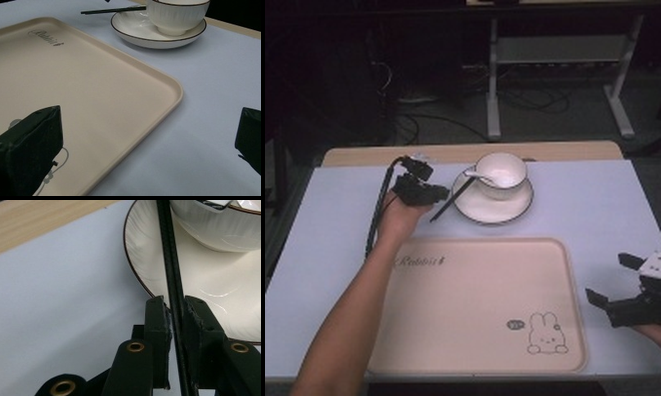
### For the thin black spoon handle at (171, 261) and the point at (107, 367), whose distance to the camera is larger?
The point at (107, 367)

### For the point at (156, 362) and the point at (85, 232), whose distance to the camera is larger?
The point at (85, 232)

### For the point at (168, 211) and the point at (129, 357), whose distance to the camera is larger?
The point at (168, 211)

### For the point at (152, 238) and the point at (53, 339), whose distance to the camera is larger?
The point at (152, 238)

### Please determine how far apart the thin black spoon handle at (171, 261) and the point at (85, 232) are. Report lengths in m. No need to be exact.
About 0.12 meters

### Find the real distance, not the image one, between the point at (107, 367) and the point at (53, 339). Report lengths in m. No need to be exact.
About 0.05 meters

